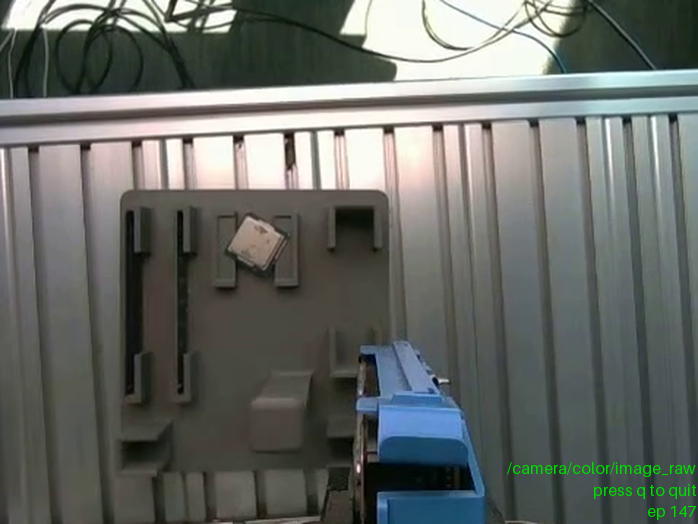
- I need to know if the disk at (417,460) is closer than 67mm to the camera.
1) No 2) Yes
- 1)
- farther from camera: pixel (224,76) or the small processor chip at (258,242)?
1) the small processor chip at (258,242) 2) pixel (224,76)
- 2)
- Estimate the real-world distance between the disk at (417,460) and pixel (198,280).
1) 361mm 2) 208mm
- 1)
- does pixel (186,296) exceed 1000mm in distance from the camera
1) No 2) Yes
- 1)
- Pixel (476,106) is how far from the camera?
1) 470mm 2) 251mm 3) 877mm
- 1)
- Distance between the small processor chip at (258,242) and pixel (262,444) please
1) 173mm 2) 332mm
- 1)
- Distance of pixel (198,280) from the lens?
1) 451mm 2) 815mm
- 1)
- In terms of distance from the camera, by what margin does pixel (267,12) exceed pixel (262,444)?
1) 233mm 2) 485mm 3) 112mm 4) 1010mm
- 4)
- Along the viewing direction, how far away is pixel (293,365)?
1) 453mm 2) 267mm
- 1)
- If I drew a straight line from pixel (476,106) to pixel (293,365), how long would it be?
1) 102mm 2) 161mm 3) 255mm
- 3)
